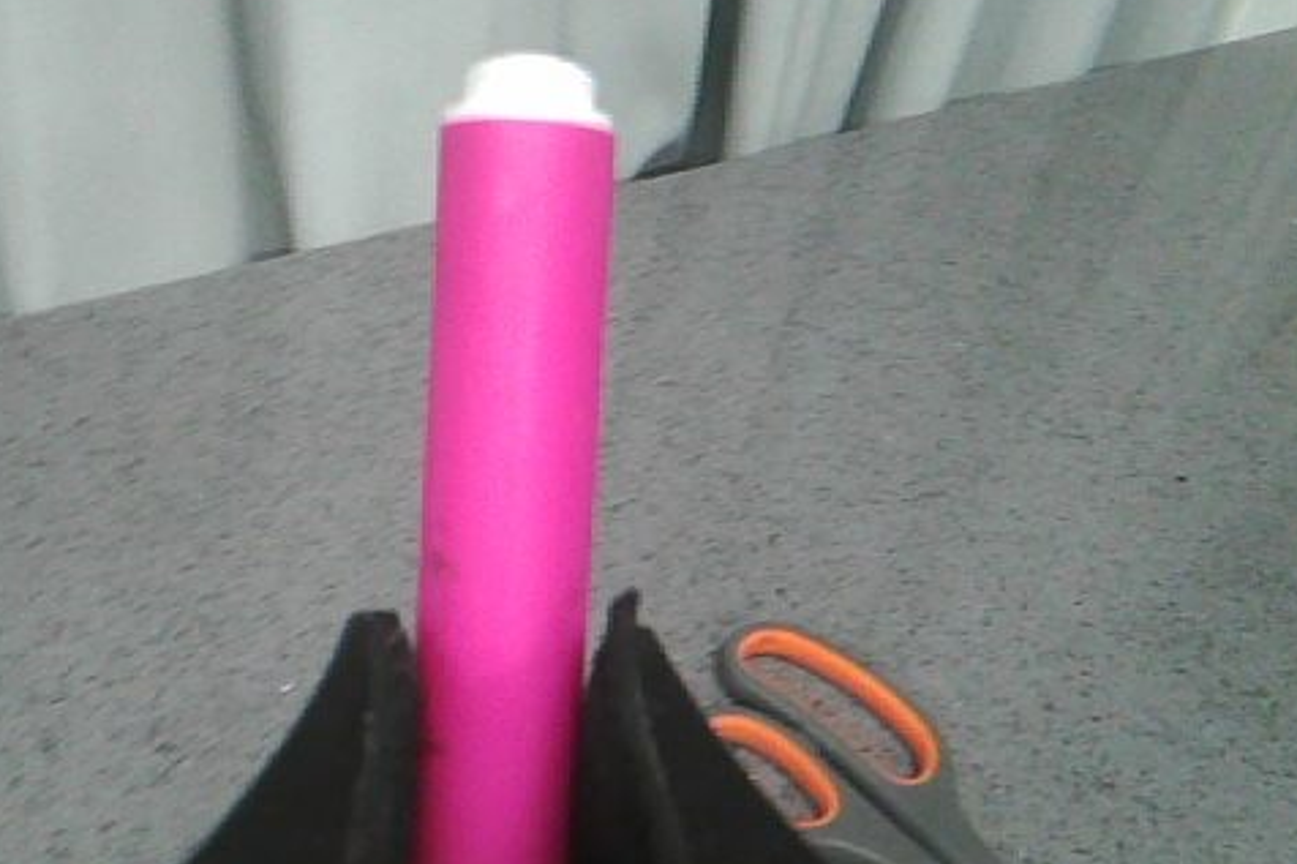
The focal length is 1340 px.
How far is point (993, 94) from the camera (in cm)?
75.5
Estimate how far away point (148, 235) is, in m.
0.516
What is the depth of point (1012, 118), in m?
0.730
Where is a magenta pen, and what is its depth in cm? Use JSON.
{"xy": [524, 162], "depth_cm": 10.0}
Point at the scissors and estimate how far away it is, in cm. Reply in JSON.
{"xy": [900, 835], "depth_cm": 36.4}
